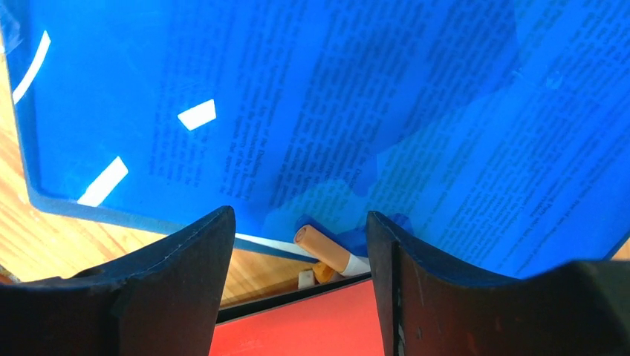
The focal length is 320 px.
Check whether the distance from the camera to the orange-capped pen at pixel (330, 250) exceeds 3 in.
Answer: Yes
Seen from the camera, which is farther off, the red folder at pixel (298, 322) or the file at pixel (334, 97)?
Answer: The more distant is the red folder.
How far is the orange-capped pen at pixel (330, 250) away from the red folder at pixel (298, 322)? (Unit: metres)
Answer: My estimate is 0.045 m.
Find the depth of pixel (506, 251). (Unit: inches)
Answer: Around 7.1 in.
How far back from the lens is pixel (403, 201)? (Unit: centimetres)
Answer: Approximately 16.5 cm.
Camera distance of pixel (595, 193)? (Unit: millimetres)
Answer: About 165 mm from the camera.
